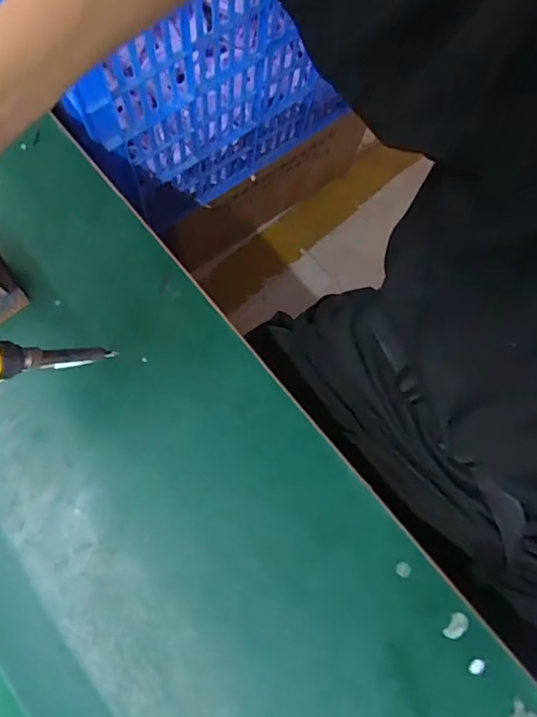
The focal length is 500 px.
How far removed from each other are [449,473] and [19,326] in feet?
1.26

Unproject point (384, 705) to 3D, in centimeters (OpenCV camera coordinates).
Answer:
(7.5, 24.9, 38.8)

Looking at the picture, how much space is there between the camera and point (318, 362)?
19.26 inches

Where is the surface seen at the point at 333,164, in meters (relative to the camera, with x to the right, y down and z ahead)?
(0.122, -0.435, 1.141)

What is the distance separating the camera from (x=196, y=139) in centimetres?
64.8

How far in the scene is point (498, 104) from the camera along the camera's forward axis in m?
0.24

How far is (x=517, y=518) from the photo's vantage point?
0.44 metres

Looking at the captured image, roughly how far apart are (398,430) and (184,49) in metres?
0.43

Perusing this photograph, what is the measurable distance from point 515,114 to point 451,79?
3.4 centimetres

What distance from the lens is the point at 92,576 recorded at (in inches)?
14.96

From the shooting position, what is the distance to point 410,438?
45.9cm

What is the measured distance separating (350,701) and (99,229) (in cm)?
42.2

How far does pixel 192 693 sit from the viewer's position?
1.231 ft

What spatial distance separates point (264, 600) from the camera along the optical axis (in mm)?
395

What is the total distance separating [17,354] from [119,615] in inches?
9.44

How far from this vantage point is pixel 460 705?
1.284ft

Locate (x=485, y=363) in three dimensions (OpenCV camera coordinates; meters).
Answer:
(0.139, 0.002, 0.368)
